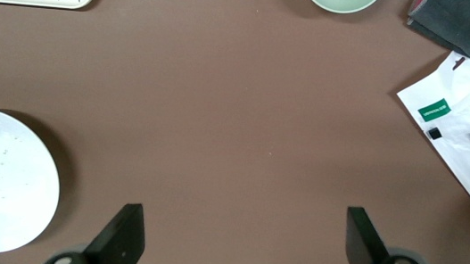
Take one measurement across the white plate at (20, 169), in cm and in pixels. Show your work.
Actual span ≈ 19.0 cm
Opposite edges: (20, 122), (20, 245)
Span in the image = 245 − 122 = 123 px
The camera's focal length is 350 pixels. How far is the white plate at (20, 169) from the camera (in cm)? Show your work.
Depth = focal length × actual span / span in the image = 350 × 19.0 / 123 = 54.1 cm
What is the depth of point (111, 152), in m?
0.531
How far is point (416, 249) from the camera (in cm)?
55.7
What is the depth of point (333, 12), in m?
0.455
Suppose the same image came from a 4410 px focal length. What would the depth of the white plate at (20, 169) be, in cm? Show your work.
Depth = focal length × actual span / span in the image = 4410 × 19.0 / 123 = 681.2 cm
